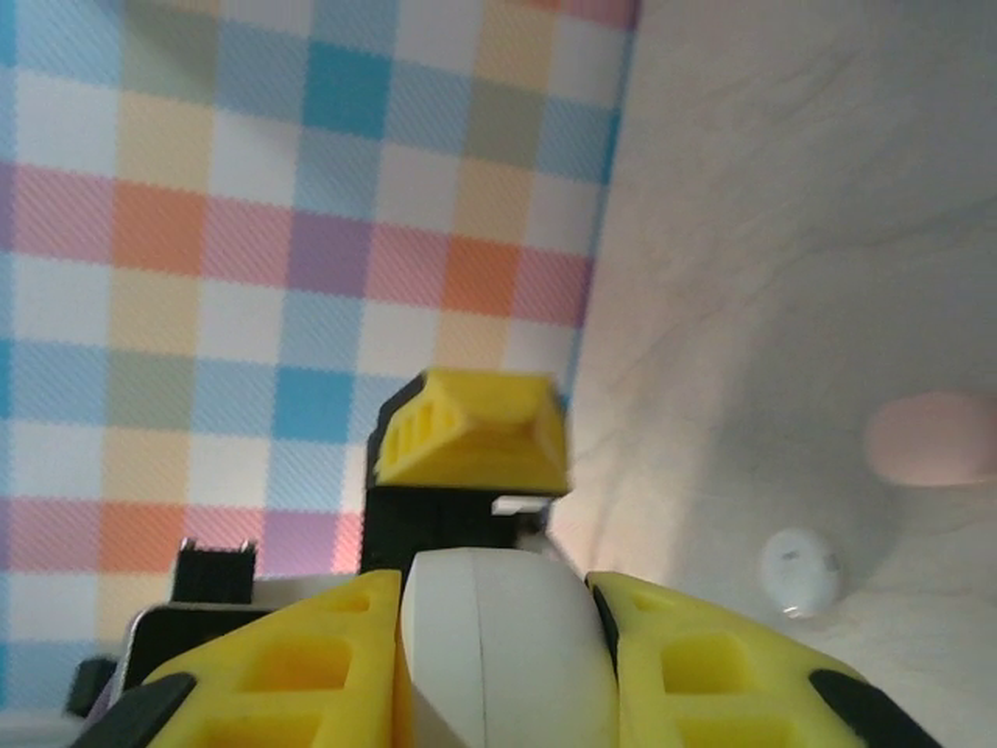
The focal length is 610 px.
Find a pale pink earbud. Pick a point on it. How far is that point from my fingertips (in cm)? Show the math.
Where the fingertips would meet: pixel (501, 607), depth ≈ 9.3 cm
Pale pink earbud: pixel (932, 437), depth ≈ 26.7 cm
Forward = object depth - fingertip depth = 26.7 - 9.3 = 17.4 cm
Right of the fingertips ≈ 19.3 cm
Down from the fingertips ≈ -0.8 cm
Total distance = √(forward² + right² + down²) = √(17.4² + 19.3² + (-0.8)²) = 26.0 cm
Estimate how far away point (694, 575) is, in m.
0.464
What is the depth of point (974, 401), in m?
0.254
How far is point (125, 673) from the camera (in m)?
0.153
